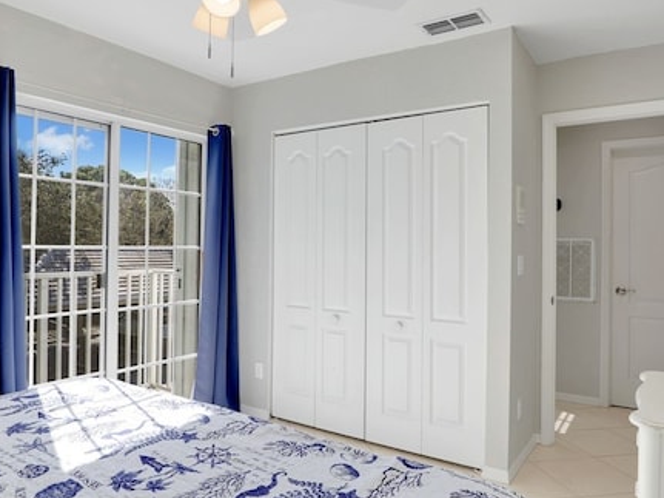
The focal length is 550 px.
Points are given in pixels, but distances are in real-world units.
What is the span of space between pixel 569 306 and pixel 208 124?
3433mm

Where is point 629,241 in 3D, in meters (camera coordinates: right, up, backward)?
(2.49, 0.07, -4.82)

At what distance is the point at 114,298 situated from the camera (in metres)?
3.44

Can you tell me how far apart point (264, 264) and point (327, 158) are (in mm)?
941

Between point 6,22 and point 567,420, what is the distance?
463cm

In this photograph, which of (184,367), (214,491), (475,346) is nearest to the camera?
(214,491)

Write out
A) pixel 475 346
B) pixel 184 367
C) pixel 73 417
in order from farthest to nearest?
pixel 184 367, pixel 475 346, pixel 73 417

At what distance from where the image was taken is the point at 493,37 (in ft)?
10.6

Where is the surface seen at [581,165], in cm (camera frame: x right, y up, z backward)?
(214, 72, -490)

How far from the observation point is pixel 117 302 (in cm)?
347

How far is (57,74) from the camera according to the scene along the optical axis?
2988 millimetres

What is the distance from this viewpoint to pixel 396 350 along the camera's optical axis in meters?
3.61

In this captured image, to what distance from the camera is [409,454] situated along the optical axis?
3580 mm

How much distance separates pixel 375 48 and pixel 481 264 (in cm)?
150

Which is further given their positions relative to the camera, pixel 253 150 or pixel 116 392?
pixel 253 150

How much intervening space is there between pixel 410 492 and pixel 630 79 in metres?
3.13

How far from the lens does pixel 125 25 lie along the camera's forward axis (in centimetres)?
303

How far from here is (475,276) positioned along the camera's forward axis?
11.0 feet

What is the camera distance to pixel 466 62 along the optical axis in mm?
3329

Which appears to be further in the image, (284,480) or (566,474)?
(566,474)

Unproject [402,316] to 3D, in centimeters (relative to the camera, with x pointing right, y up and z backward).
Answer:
(45, -43, -358)

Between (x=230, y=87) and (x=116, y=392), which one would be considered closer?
(x=116, y=392)

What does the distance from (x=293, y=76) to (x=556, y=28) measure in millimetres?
1755
